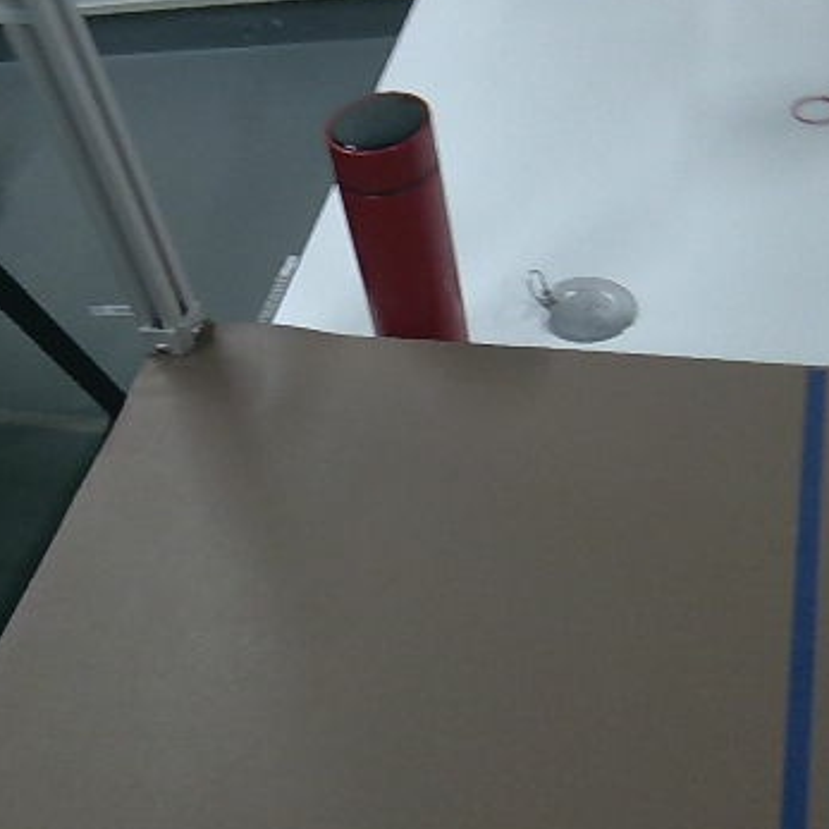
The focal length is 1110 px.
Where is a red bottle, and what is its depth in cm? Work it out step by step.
Pixel: (397, 216)
Endpoints: (372, 94), (415, 338)
Apparent span = √((415 − 372)² + (338 − 94)²) = 248 px
Actual span ≈ 15.7 cm
Distance = focal length × actual span ÷ apparent span = 1110 × 15.7 ÷ 248 = 70.3 cm
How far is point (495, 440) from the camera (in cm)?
64.1
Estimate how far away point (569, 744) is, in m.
0.505
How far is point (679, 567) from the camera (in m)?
0.551
